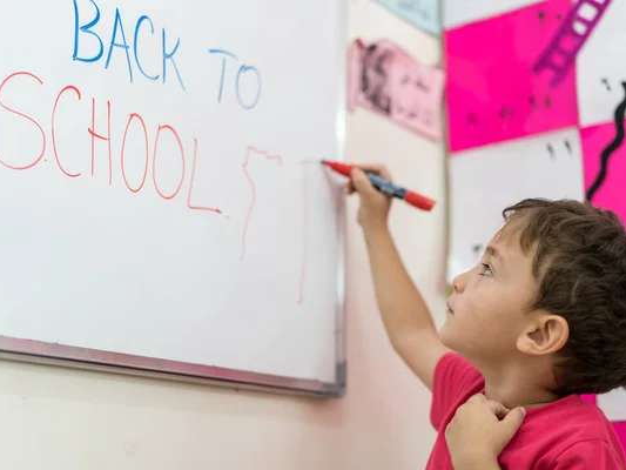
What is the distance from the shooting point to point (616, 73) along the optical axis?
1231 millimetres

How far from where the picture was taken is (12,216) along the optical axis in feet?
2.71

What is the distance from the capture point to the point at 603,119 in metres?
1.24

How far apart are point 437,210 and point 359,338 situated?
11.8 inches

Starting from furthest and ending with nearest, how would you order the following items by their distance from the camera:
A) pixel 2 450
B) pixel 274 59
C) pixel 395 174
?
pixel 395 174 > pixel 274 59 > pixel 2 450

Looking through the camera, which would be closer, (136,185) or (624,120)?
(136,185)

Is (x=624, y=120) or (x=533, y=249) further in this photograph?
(x=624, y=120)

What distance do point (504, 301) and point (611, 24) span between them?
21.9 inches

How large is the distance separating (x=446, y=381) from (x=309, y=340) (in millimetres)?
187

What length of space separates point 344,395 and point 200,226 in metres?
0.34

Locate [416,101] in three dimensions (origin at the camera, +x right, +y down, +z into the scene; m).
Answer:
(0.17, -0.22, 1.41)

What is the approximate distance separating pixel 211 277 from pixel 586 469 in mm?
462

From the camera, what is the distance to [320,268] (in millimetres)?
1165

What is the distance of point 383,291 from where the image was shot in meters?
1.17

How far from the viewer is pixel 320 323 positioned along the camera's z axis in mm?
1149

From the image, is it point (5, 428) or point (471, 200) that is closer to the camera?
point (5, 428)

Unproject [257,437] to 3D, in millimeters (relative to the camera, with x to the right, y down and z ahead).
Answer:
(-68, 249, 1049)

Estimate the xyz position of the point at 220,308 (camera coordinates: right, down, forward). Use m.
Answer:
(-0.11, 0.09, 1.01)

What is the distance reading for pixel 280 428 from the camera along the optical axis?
1.08 metres

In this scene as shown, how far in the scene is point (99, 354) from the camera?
879 millimetres

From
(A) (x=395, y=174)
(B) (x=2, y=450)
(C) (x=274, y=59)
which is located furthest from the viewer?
(A) (x=395, y=174)

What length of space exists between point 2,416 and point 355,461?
53 cm

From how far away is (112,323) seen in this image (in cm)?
90
